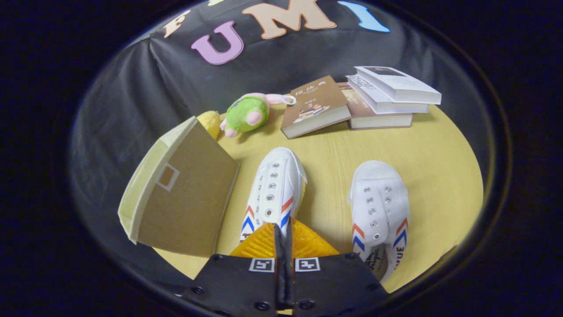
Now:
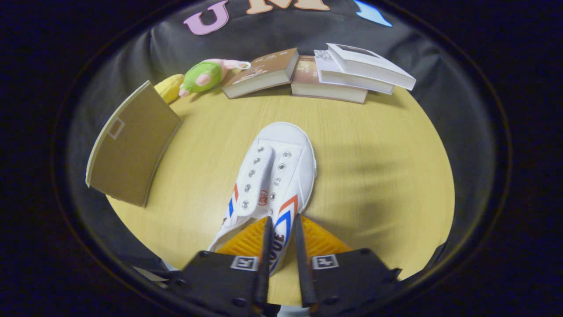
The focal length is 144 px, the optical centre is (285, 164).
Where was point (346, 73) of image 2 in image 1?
[396, 102]
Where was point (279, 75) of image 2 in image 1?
[342, 111]
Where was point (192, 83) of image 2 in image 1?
[240, 122]
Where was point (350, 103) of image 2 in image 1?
[401, 129]
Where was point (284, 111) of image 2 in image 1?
[355, 146]
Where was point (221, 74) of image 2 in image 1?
[267, 110]
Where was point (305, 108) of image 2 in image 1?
[371, 141]
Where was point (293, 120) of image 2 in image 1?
[367, 155]
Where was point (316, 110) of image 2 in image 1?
[380, 142]
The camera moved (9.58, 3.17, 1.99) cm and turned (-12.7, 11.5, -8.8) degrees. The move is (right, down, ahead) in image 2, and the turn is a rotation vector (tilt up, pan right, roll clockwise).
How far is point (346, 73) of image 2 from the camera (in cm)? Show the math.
Same point in image 1: (396, 102)
Lens distortion: too large to triangulate
Depth ~ 20.0 cm
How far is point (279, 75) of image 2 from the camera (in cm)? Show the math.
Same point in image 1: (342, 111)
Lens distortion: too large to triangulate
Depth ~ 23.3 cm
